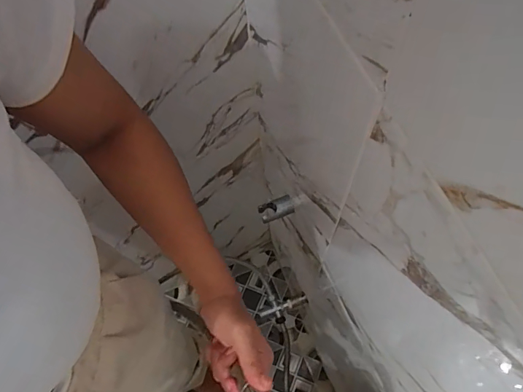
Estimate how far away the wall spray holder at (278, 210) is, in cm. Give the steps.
Edge pixels: (258, 213), (292, 200)
Actual size ≈ 6.0 cm
Size in pixels = √((292 - 258)² + (213 - 200)²) = 36 px
Focal length ≈ 410 px
Depth = focal length · actual size / size in pixels = 410 · 6.0 / 36 = 68.3 cm
